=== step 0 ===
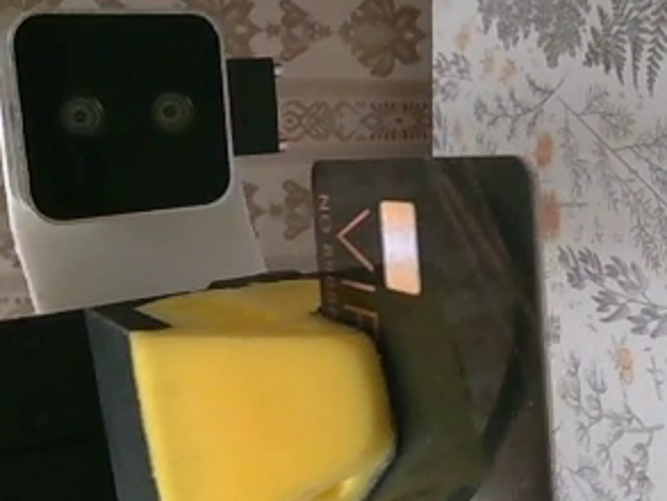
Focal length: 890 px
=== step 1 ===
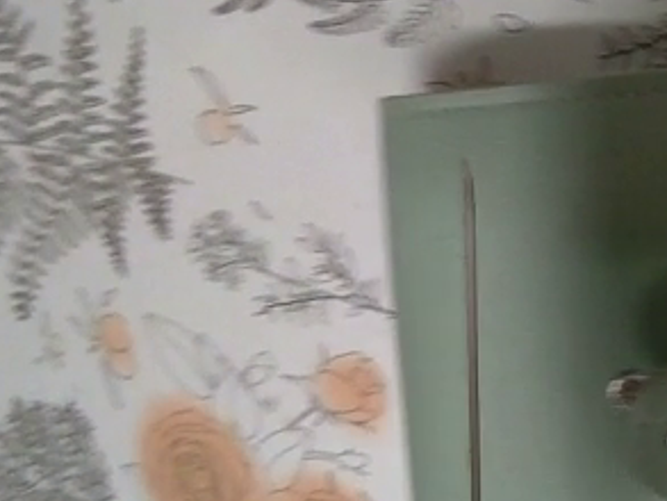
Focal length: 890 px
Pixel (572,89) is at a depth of 5.3 inches.
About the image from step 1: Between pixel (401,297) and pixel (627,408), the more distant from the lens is pixel (401,297).
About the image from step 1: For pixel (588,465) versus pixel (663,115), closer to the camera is pixel (663,115).
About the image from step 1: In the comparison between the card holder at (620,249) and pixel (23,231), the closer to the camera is the card holder at (620,249).
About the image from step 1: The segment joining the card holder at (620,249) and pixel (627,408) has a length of 1.1 inches.
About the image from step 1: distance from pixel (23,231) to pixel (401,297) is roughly 5.1 inches
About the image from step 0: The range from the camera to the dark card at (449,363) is 4.0 inches.
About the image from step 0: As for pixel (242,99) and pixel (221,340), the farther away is pixel (242,99).
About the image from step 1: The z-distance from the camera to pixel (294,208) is 7.7 inches.
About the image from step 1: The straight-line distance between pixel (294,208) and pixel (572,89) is 3.0 inches.
